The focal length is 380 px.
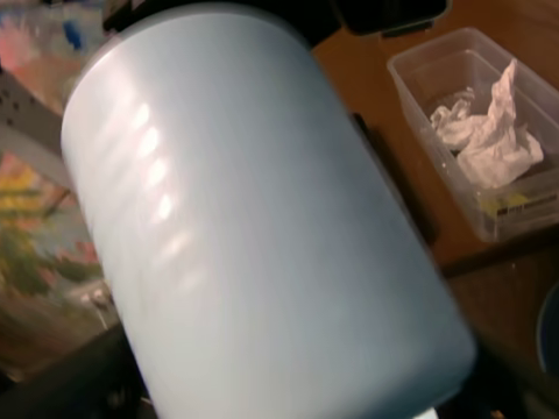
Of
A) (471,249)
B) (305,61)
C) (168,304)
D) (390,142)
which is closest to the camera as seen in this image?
(168,304)

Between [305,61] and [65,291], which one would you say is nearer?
[305,61]

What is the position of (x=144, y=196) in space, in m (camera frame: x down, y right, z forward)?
(-0.002, -0.024, 0.068)

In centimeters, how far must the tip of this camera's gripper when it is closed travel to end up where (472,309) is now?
35.3

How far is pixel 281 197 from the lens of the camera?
6.6 centimetres

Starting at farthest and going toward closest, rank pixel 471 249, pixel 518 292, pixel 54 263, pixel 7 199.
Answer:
pixel 54 263 > pixel 7 199 > pixel 471 249 > pixel 518 292

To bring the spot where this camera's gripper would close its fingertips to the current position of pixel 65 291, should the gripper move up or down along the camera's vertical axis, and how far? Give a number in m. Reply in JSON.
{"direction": "down", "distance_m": 0.284}

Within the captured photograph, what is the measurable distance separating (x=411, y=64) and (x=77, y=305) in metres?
1.516

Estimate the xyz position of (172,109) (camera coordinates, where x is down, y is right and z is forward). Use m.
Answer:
(-0.019, -0.020, 0.072)

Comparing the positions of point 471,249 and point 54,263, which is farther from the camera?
point 54,263

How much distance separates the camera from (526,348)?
339 millimetres

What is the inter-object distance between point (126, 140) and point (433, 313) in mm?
66

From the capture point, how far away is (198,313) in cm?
6.3

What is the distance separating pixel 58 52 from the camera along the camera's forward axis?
34.32 inches

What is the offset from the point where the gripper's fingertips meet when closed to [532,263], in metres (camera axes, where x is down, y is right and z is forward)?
(0.022, 0.261, 0.291)

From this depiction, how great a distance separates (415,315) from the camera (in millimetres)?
64

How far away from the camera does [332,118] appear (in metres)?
0.082

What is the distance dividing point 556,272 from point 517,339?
3.24 inches

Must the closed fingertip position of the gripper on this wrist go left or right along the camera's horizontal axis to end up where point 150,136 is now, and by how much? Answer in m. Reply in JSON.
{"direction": "left", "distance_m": 0.025}

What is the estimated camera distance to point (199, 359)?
6.2 centimetres

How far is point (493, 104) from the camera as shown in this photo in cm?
45.3

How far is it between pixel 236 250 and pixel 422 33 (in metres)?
0.838

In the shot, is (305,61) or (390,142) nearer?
(305,61)

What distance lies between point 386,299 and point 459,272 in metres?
0.393

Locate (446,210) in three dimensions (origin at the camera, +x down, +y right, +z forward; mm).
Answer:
(1, 210, 471)

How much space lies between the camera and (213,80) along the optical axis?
0.074 m
